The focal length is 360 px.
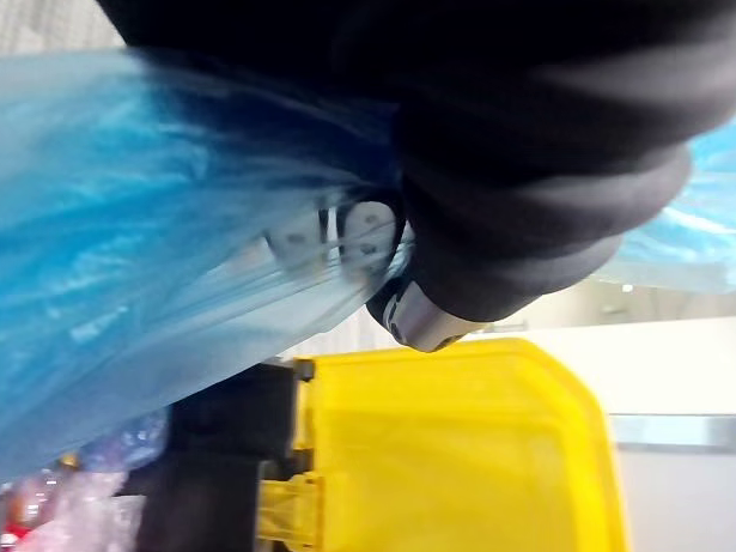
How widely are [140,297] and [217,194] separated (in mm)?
27

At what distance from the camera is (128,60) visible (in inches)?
2.75

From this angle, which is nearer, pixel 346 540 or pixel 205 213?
pixel 205 213

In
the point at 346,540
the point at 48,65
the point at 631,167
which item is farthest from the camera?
the point at 346,540

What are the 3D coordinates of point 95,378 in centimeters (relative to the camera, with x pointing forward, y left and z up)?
(7.8, 5.8, -2.2)

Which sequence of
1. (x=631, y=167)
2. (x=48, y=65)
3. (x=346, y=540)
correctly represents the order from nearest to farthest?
(x=631, y=167), (x=48, y=65), (x=346, y=540)

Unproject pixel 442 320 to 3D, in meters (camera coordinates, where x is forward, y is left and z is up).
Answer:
(0.113, -0.023, -0.014)

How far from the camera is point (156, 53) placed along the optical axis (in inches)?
2.57

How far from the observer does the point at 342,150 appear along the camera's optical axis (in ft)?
0.29

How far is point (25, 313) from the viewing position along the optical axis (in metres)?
0.07

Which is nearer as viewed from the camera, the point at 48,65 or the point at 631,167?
the point at 631,167

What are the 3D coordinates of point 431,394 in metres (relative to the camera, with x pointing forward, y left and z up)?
(0.392, -0.070, -0.131)

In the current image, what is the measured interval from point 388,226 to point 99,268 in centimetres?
6.8

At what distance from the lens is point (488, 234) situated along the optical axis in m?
0.07

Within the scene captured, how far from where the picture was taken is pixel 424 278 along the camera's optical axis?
10.1cm

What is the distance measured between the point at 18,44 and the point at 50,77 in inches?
29.50

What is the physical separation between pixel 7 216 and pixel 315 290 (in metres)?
0.07

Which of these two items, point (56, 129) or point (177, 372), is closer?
point (56, 129)

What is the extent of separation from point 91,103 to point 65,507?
1.770 feet

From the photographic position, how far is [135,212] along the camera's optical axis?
2.89 inches

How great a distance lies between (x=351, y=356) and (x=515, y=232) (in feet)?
1.27

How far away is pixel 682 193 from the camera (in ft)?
0.45

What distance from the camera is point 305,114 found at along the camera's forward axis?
0.08 meters
